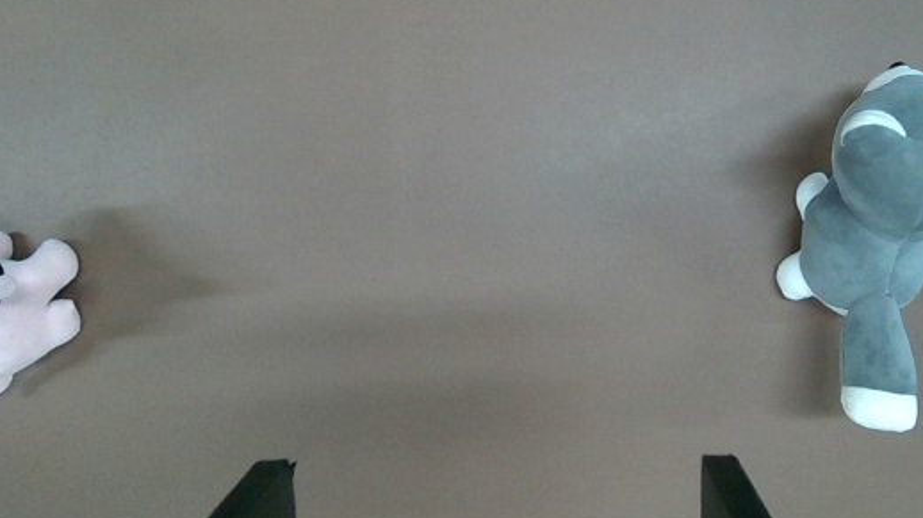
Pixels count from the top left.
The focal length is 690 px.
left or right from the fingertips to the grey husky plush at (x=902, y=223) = right
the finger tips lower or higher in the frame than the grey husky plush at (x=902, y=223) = lower
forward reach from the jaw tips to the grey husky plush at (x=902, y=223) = 32.6 cm
